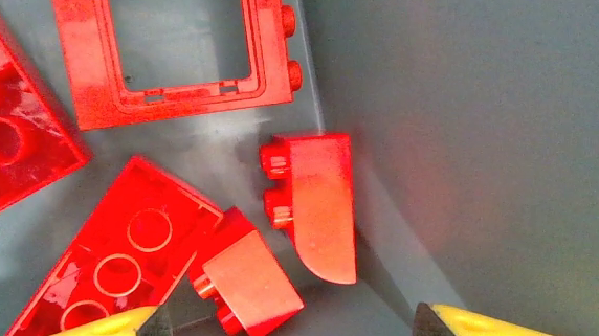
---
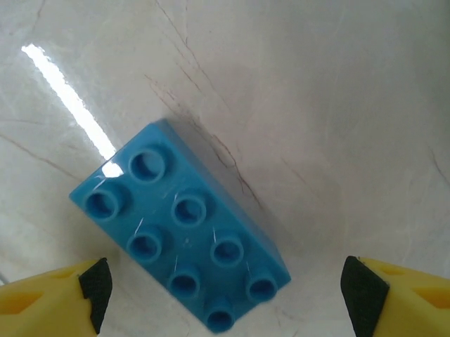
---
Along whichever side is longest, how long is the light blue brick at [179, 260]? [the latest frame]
2.4 in

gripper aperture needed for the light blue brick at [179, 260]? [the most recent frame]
1.6 in

